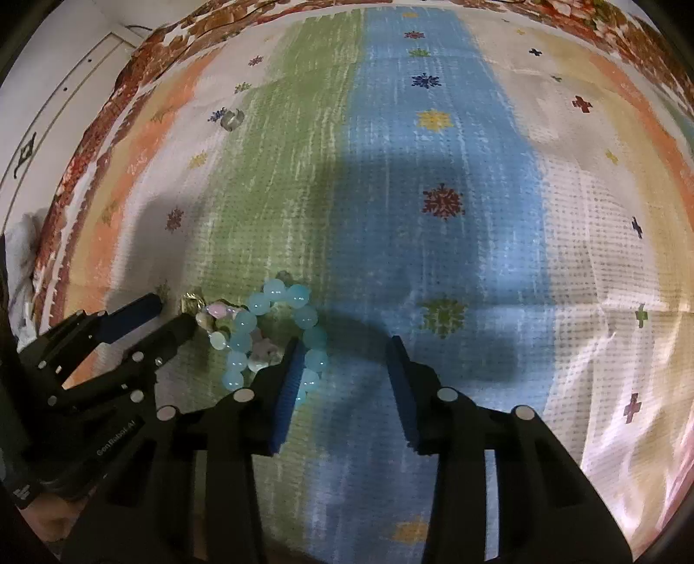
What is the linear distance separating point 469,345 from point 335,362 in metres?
0.06

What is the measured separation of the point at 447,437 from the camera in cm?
6.0

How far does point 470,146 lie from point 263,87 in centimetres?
19.9

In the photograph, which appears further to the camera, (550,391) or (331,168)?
(331,168)

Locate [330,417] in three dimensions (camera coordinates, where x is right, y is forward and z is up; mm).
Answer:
(-8, 117, -66)

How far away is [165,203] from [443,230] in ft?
0.71

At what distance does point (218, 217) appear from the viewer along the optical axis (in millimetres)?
163

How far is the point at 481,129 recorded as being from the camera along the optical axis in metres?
0.13

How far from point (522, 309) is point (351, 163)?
12.4 cm

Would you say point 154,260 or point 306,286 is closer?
point 306,286

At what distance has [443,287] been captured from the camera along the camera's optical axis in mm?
119

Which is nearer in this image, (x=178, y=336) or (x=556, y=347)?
(x=556, y=347)

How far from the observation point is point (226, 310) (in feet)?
0.46

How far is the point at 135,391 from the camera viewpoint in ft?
0.27

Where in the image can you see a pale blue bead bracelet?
(278, 329)

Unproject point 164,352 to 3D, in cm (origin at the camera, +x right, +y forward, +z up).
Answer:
(-10.1, 11.7, -3.9)

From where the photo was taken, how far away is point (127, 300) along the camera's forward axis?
0.17 metres

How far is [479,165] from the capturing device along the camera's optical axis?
0.421 feet
